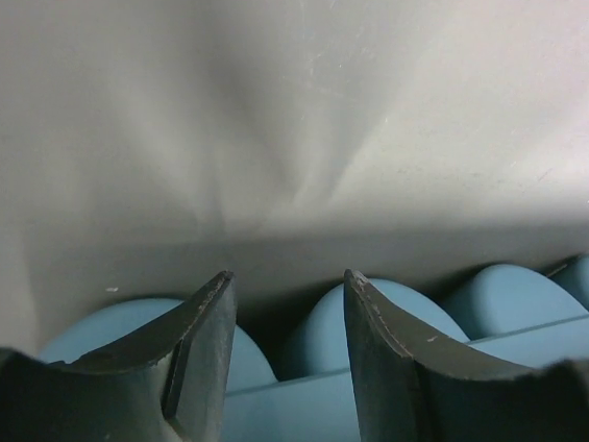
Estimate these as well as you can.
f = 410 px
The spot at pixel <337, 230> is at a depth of 188 mm.
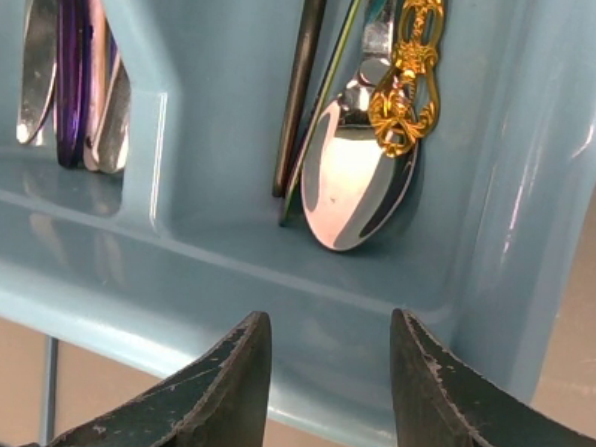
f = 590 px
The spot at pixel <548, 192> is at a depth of 128 mm.
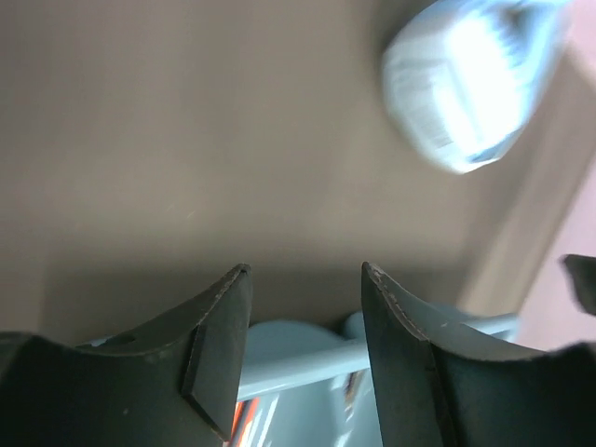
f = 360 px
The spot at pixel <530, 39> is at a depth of 327 mm.
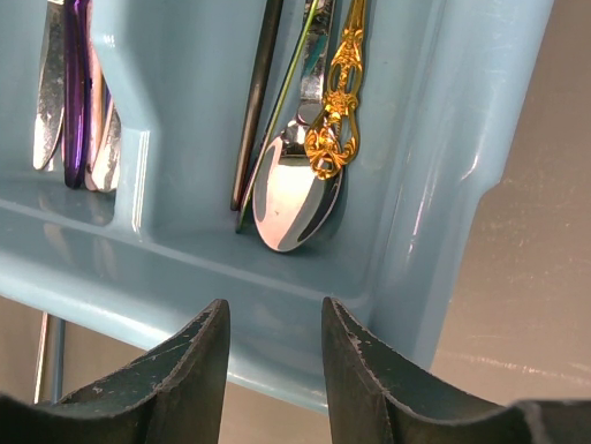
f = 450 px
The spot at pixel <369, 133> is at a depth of 209 mm.
